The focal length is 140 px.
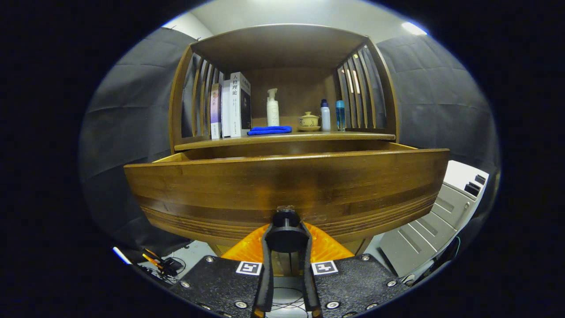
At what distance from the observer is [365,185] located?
0.134m

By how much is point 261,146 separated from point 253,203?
20.3cm

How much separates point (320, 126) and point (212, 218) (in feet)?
1.642

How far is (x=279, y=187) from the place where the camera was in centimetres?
13.3

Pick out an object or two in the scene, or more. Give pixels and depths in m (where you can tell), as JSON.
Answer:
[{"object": "black knob", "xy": [286, 236], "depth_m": 0.107}, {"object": "ceiling lamp", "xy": [413, 28]}]

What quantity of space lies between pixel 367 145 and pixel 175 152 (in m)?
0.465

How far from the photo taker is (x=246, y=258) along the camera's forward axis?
7.7 cm

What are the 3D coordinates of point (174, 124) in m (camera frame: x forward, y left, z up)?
(0.254, 0.264, 0.109)

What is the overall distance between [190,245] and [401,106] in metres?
1.909

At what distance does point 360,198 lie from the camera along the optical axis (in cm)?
13.9

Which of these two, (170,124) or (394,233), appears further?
(394,233)

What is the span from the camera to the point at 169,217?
0.151m

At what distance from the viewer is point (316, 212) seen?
0.143 meters

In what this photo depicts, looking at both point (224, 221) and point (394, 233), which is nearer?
point (224, 221)

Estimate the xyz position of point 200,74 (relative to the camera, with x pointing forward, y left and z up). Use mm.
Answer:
(333, 292, 354)

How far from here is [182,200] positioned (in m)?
0.141

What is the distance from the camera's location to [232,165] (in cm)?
12.6

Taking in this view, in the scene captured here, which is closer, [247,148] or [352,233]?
[352,233]
